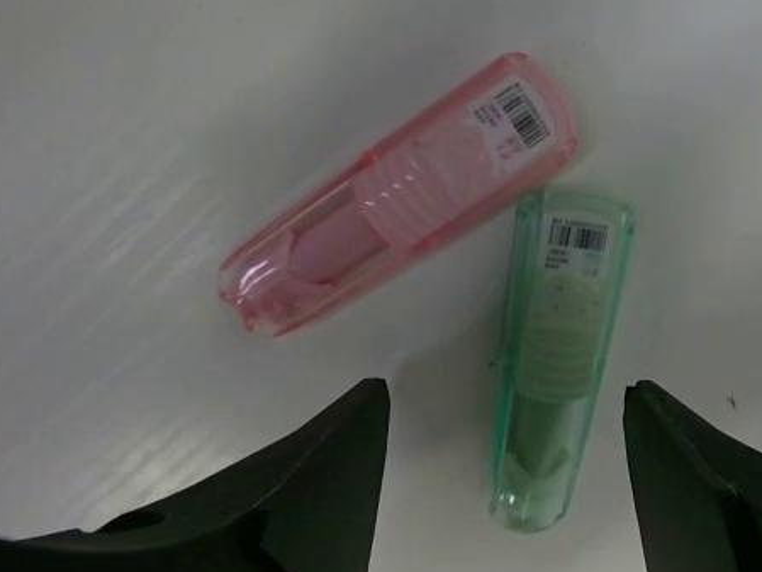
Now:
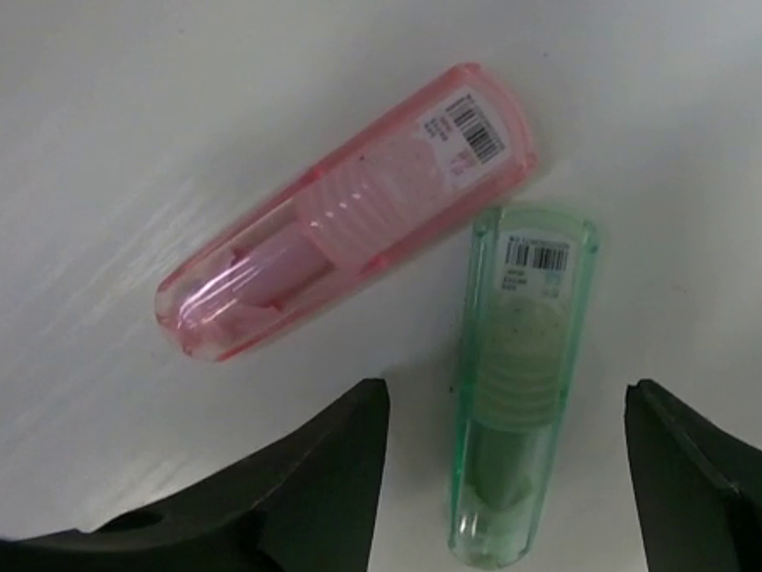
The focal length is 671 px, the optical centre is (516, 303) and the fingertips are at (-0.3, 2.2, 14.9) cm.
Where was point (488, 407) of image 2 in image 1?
[529, 379]
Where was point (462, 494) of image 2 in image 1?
[503, 462]
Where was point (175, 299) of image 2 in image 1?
[236, 277]
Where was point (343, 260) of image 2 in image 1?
[396, 240]
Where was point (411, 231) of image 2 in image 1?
[461, 212]
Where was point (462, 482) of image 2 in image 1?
[504, 450]
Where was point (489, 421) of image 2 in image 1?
[530, 393]
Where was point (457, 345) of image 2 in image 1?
[499, 320]
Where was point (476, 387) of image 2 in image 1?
[518, 360]
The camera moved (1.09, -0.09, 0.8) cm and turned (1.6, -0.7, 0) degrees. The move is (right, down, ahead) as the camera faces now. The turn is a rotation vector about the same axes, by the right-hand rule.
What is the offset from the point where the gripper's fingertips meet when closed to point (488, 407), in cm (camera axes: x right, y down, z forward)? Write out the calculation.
Match in image 1: (529, 379)
Lens distortion: small
With the camera's turn undone = (529, 379) rotated by (-1.6, 0.7, 0) degrees = (537, 398)
Disparity in x = 537 − 488 = 49 px
Pixels from centre = 537 − 516 = 21 px
Depth = (focal length × move right − pixels from centre × move ahead) ÷ disparity = (671 × 1.09 − 21 × 0.8) ÷ 49 = (731.39 − 16.8) ÷ 49 = 714.59 ÷ 49 = 14.6 cm
Right of the camera = (x − centre x) × depth ÷ focal length = (488 − 516) × 14.6 ÷ 671 = -0.6 cm
Down from the camera = (y − centre y) × depth ÷ focal length = (407 − 303) × 14.6 ÷ 671 = 2.3 cm
From the fingertips = (right, down, depth) − fingertips = (-0.6, 2.3, 14.6) − (-0.3, 2.2, 14.9) = (-0.3, 0.1, -0.3) cm
If I closed now, would that point be between the fingertips? yes
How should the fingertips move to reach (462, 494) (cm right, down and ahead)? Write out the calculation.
Match in image 1: (503, 462)
Lens distortion: small
With the camera's turn undone = (503, 462) rotated by (-1.6, 0.7, 0) degrees = (511, 482)
Disparity in x = 511 − 462 = 49 px
Pixels from centre = 511 − 516 = -5 px
Depth = (focal length × move right − pixels from centre × move ahead) ÷ disparity = (671 × 1.09 − (-5) × 0.8) ÷ 49 = (731.39 − (-4)) ÷ 49 = 735.39 ÷ 49 = 15.0 cm
Right of the camera = (x − centre x) × depth ÷ focal length = (462 − 516) × 15.0 ÷ 671 = -1.2 cm
Down from the camera = (y − centre y) × depth ÷ focal length = (494 − 303) × 15.0 ÷ 671 = 4.3 cm
From the fingertips = (right, down, depth) − fingertips = (-1.2, 4.3, 15.0) − (-0.3, 2.2, 14.9) = (-0.9, 2.1, 0.1) cm
If I closed now, would that point be between the fingertips? maybe
